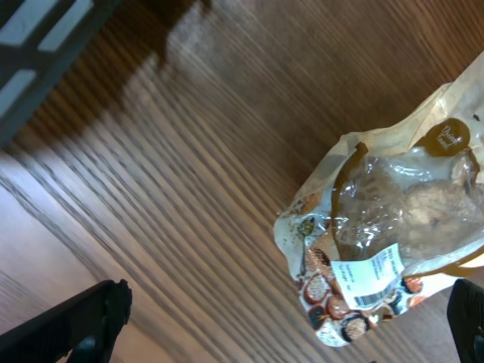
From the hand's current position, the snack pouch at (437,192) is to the right.
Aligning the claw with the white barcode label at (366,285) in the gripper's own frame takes 46 mm to the right and 64 mm down.
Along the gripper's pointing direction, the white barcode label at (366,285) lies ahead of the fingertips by 72 mm.
